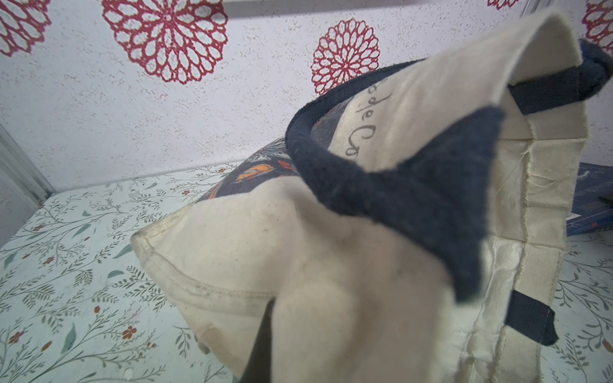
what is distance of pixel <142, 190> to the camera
47 centimeters
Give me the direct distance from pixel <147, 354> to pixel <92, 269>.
18 centimeters
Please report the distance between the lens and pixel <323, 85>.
51 centimeters
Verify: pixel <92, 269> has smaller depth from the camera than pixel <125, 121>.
yep
